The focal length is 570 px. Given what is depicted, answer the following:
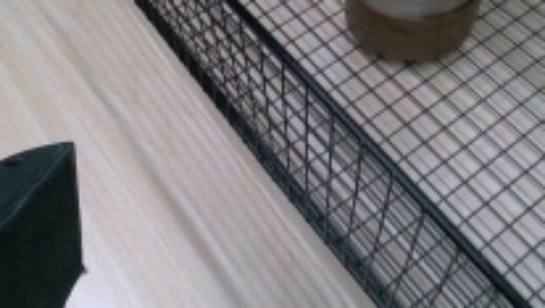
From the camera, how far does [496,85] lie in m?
0.289

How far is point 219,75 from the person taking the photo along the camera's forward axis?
30.6 cm

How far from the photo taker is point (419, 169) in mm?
271

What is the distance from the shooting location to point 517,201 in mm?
258

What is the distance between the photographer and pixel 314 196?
26.8 cm

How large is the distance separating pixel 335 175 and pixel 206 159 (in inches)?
2.52

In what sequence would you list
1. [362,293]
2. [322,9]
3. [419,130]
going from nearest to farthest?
[362,293] < [419,130] < [322,9]

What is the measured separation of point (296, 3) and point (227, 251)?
0.501ft

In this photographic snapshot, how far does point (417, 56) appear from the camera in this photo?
29.3 centimetres

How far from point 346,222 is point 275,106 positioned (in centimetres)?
7.3

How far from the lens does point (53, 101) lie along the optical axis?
0.311 metres

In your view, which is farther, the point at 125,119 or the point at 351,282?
the point at 125,119

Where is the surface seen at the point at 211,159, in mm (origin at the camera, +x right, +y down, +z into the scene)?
(-30, 2, 284)

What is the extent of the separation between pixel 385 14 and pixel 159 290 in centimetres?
16.4

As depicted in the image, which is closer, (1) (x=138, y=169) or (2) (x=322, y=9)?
(1) (x=138, y=169)

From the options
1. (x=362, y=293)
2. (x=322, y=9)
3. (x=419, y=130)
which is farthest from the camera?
(x=322, y=9)

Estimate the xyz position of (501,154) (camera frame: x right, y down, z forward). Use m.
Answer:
(0.107, 0.000, 0.270)

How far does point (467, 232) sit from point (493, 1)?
14.1cm

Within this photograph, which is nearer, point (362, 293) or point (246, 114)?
point (362, 293)

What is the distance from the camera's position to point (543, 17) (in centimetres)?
30.9

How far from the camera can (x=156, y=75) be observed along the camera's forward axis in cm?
31.4

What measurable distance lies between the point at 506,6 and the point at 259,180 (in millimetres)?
169

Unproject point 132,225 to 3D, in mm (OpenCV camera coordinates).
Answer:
(-66, 33, 270)
